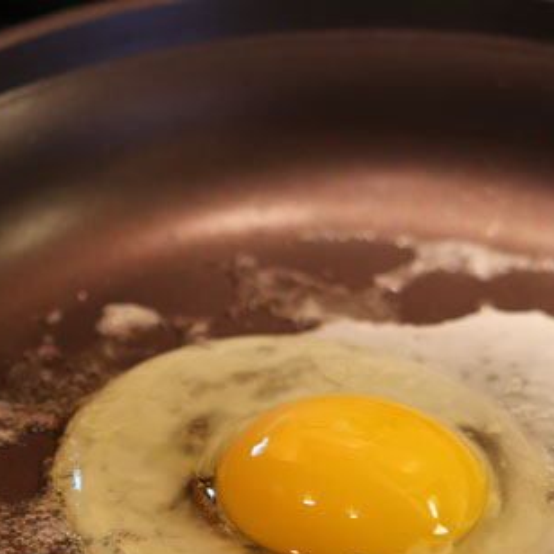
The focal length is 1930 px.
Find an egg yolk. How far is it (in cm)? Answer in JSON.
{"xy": [351, 482], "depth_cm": 29.3}
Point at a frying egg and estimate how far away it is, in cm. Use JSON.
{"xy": [409, 470], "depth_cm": 29.6}
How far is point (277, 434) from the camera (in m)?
0.302
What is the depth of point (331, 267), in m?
0.360
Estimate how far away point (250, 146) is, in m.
0.374
